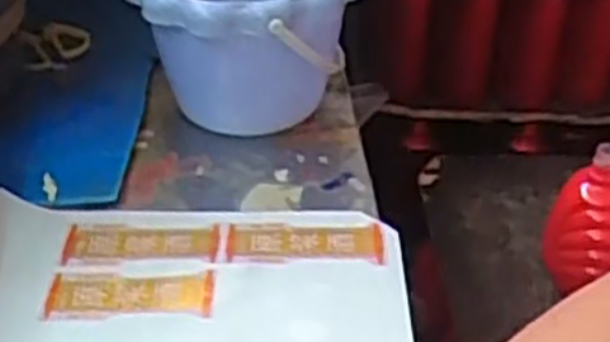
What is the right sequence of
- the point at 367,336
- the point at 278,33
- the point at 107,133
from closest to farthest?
the point at 367,336 < the point at 278,33 < the point at 107,133

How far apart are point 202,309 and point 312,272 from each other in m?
0.067

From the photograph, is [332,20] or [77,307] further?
[332,20]

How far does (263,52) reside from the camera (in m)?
0.605

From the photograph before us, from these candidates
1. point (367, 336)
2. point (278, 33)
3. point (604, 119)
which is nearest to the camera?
point (367, 336)

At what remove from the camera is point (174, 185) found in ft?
2.045

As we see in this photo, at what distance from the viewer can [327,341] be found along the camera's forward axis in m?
0.516

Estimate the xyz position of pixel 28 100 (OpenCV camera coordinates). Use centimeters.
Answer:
(-18.9, -4.8, 67.5)

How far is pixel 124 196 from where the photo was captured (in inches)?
24.41

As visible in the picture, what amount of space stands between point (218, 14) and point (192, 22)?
2.0 cm

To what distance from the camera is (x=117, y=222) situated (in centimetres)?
59.7

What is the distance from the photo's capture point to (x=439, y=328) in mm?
1162

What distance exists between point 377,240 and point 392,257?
1.6 centimetres

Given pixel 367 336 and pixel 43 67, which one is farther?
pixel 43 67

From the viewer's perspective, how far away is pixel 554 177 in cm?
130.5

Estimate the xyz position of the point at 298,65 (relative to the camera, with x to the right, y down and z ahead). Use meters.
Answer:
(-0.004, -0.066, 0.616)

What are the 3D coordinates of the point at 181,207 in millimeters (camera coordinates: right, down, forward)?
(-76, 22, 613)

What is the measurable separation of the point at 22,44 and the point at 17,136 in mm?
132

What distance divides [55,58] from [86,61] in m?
0.030

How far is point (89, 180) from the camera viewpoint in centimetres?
61.9

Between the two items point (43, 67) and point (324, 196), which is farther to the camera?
point (43, 67)

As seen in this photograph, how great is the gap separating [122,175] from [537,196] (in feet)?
2.451

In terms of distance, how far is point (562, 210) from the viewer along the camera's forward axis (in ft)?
3.426
